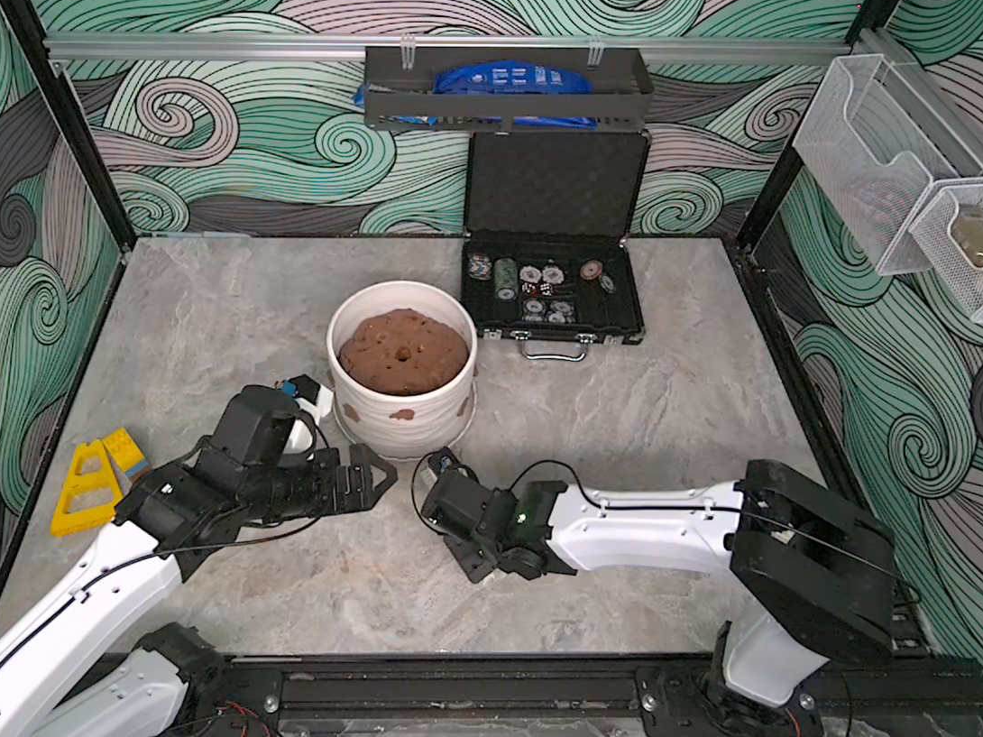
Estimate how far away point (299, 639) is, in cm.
79.7
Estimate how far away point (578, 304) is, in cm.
110.9
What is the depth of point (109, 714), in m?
0.556
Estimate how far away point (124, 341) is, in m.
1.083
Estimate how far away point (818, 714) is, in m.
0.741
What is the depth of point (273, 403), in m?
0.596
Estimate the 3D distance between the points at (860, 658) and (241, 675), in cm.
63.4
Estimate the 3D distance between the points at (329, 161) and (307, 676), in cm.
78.2
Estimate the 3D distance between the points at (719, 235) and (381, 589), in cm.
90.3
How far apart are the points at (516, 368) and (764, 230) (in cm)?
57.5
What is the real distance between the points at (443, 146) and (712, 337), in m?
0.556
